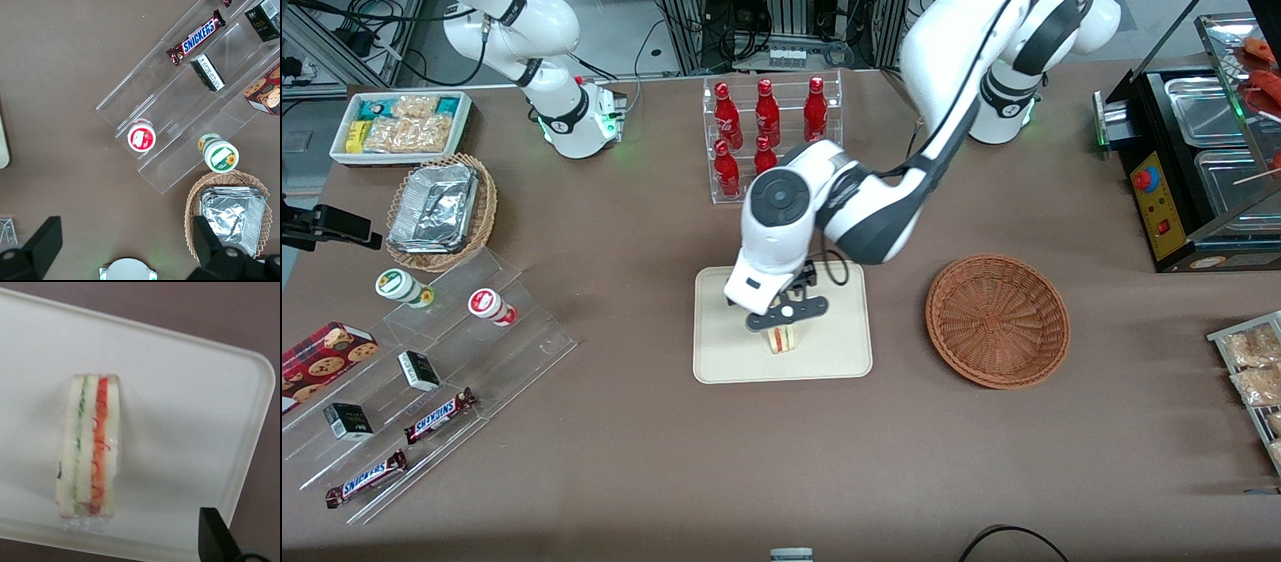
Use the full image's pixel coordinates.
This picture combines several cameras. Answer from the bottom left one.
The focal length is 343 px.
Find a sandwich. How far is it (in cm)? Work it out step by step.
Pixel: (91, 451)
Edges: (82, 517), (97, 374)
Size in the image = sqrt((97 - 82)^2 + (517 - 374)^2) = 144 px
Physical size: about 13.9 cm
Distance = focal length * physical size / size in the image = 343 * 13.9 / 144 = 33.1 cm
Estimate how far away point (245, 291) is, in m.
0.36
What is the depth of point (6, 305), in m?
0.34
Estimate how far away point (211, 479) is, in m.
0.40
